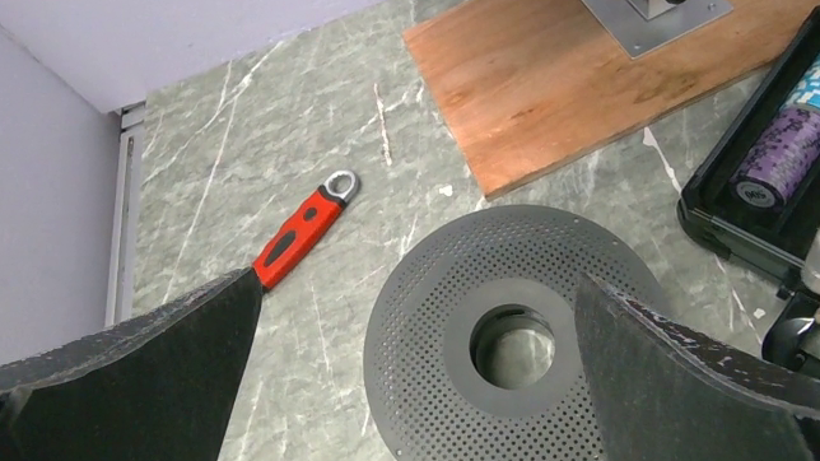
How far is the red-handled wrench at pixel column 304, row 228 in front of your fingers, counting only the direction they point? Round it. I'd say 22cm.
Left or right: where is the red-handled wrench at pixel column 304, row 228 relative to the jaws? It's left for the red-handled wrench at pixel column 304, row 228.
